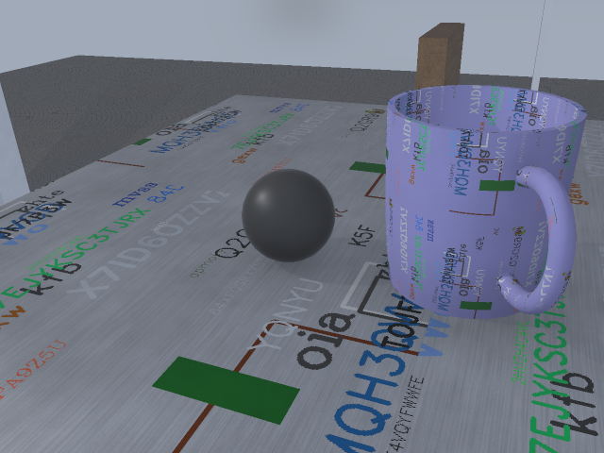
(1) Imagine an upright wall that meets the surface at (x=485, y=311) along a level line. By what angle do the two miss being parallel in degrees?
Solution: Roughly 6 degrees.
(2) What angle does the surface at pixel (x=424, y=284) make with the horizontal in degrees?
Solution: Roughly 85 degrees.
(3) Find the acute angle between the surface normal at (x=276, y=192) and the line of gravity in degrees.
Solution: Roughly 37 degrees.
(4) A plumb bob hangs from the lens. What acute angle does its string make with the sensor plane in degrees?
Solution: Roughly 27 degrees.
